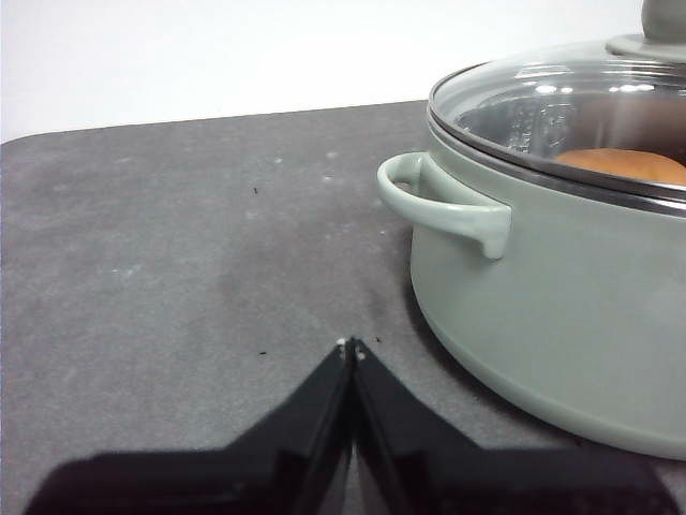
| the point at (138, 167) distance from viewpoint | 57.3 cm |
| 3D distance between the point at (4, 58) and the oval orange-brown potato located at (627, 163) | 74.9 cm |
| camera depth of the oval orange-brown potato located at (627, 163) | 30.3 cm |
